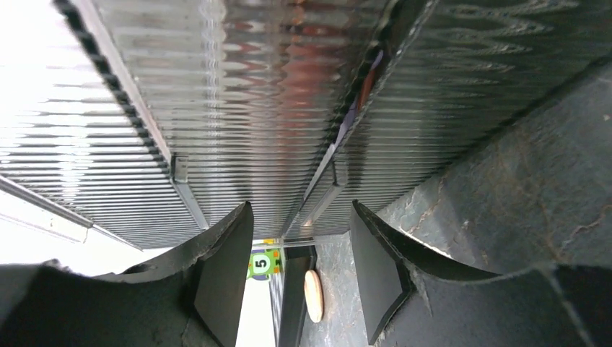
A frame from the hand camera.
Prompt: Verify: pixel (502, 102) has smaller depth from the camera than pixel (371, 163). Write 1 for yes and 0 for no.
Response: 1

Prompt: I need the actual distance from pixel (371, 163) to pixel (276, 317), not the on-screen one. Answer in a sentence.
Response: It comes to 50.9 centimetres.

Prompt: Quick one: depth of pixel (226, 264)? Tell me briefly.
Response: About 9.8 centimetres.

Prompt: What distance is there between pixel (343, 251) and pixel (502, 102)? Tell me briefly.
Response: About 21.3 centimetres.

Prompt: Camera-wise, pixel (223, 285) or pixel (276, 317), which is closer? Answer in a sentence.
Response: That's pixel (223, 285).

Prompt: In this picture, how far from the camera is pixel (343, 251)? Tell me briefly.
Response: 27.9 centimetres from the camera.

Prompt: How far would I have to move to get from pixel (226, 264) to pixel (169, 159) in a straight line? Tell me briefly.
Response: Straight line: 3.8 centimetres.

